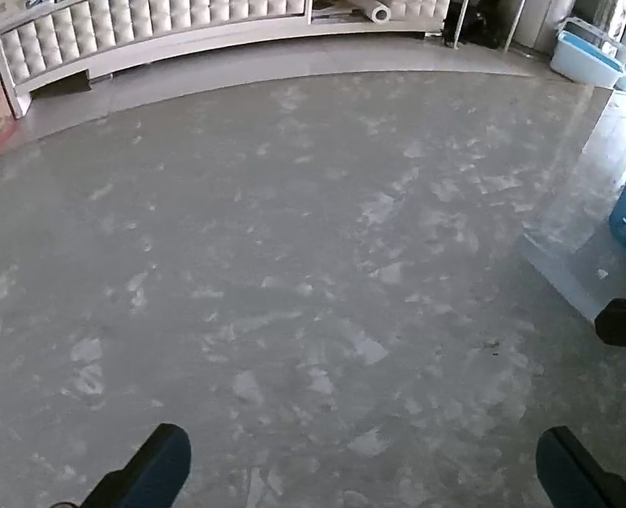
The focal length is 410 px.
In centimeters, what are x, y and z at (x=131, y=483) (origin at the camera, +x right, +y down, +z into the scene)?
(-4.1, 4.8, 7.2)

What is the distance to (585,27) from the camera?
133.9 centimetres

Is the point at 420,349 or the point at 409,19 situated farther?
the point at 409,19

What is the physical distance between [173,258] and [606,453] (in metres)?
0.25

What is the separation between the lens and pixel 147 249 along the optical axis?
0.22m

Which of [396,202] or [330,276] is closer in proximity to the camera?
[330,276]

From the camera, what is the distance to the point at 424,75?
36.4 centimetres

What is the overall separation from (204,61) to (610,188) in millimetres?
1285

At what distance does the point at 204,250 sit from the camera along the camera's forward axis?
0.22 meters

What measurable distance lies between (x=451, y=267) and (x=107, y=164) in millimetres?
243

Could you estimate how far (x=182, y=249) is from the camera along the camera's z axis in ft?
0.72

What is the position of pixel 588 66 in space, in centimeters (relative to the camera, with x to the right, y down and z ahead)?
(111.7, -84.6, 131.4)

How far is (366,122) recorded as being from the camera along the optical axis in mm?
301

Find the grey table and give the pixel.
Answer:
[288, 260]

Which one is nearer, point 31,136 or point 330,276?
point 330,276

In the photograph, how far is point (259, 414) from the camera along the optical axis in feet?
0.54

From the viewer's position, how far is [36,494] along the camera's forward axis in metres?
0.13

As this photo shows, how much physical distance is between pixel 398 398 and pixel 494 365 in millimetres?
52
